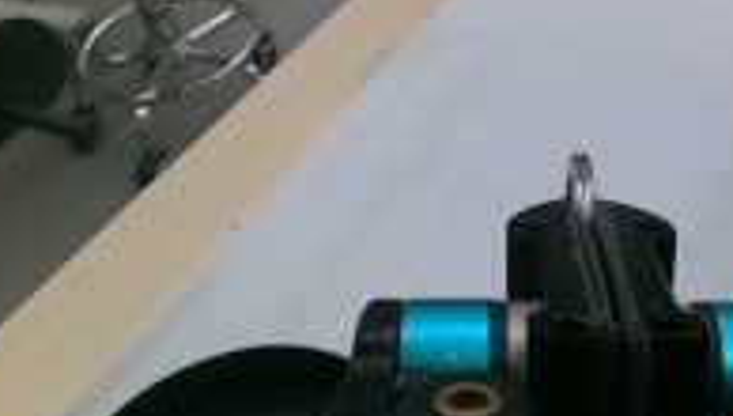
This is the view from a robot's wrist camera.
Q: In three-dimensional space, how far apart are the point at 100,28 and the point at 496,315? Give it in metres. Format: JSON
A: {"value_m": 1.630}
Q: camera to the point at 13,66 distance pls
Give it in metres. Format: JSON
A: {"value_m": 0.213}
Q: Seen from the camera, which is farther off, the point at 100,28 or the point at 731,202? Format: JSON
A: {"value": "point at 100,28"}
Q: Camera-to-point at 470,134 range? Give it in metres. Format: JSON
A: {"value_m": 0.453}
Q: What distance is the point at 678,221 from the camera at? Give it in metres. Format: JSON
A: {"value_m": 0.383}
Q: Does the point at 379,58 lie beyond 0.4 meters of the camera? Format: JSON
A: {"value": true}
